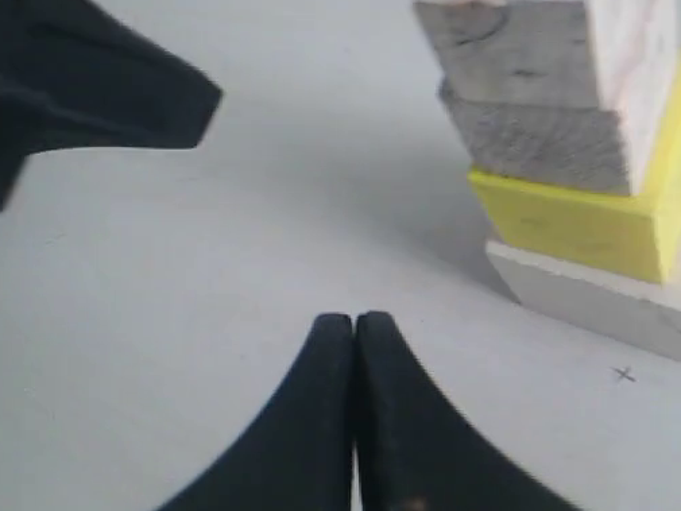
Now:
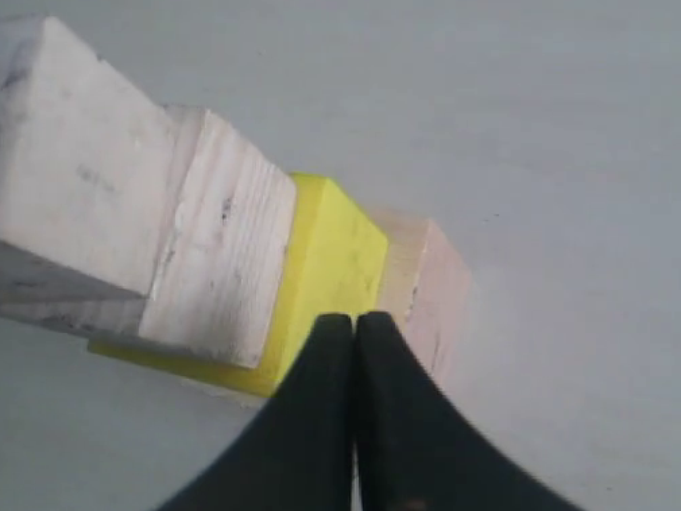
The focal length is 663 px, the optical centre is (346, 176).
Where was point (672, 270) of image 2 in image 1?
out of view
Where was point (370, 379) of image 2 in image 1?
on the gripper
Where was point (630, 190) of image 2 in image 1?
out of view
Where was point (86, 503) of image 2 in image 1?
hidden
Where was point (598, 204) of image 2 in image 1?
out of view
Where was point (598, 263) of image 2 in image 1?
out of view
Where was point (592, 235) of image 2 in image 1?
out of view
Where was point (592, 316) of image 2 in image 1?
out of view
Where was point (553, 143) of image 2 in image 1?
out of view
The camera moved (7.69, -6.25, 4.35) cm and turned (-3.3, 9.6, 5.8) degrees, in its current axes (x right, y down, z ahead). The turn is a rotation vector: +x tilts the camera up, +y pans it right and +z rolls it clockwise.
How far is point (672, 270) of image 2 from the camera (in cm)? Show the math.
Match in image 1: out of view, so can't triangulate
Depth by eye ≈ 27.1 cm
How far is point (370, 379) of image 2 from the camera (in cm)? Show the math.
Match in image 1: it moves with the camera, so can't triangulate
Depth by eye ≈ 9.2 cm
